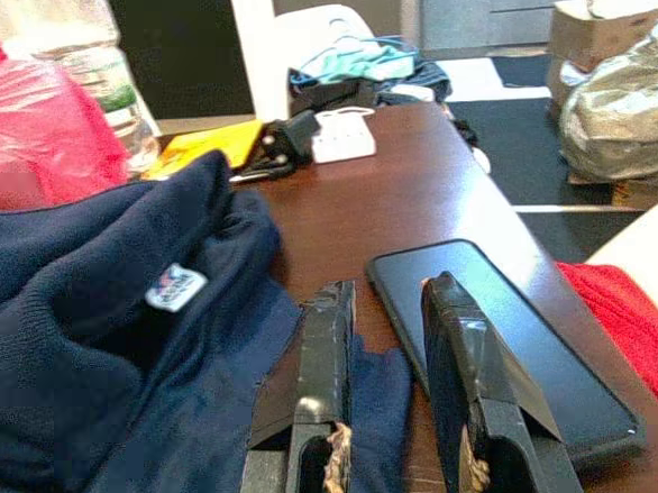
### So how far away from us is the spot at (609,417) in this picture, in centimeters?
18.0 cm

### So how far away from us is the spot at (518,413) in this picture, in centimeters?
6.3 cm

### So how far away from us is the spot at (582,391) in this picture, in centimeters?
19.2 cm

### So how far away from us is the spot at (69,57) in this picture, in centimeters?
39.7 cm

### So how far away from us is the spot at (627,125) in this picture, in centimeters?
125.4 cm

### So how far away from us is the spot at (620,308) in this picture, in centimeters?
31.7 cm

